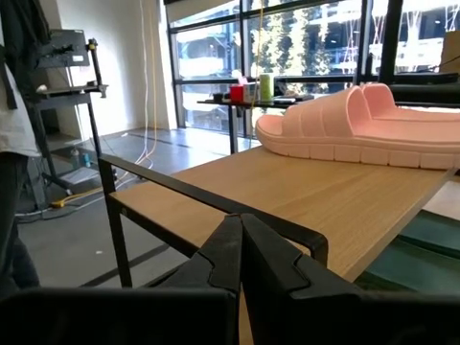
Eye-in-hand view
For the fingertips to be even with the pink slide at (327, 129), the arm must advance 193 millimetres.
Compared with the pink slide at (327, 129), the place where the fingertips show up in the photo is lower.
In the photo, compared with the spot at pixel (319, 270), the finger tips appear higher.
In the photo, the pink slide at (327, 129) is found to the right of the gripper.
